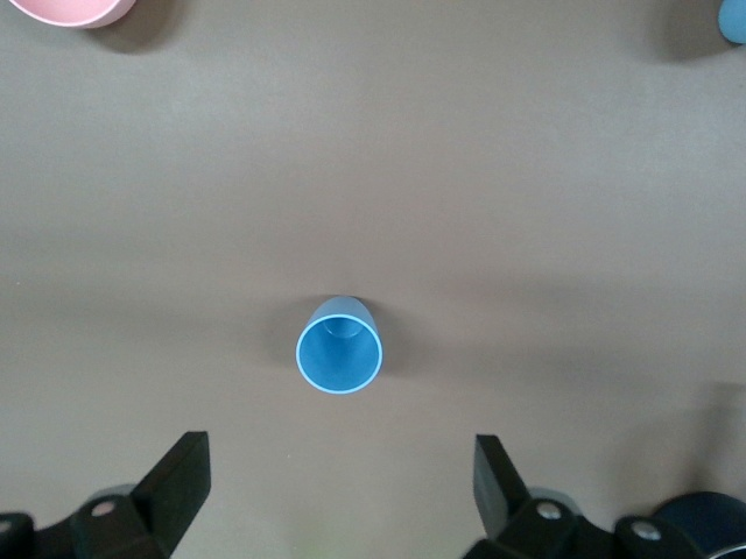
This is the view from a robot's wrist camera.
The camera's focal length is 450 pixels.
Q: The pink bowl seen at (84, 20) is on the left or the right of the end effector?
A: left
Q: Estimate the straight-line distance from the gripper tips to the mid-blue tapered plastic cup seen at (340, 349).
A: 32.9 centimeters
Q: What is the depth value of the pink bowl seen at (84, 20)?
A: 39.7 centimeters
Q: The pink bowl seen at (84, 20) - up or down from the gripper axis in the wrist image?
A: up
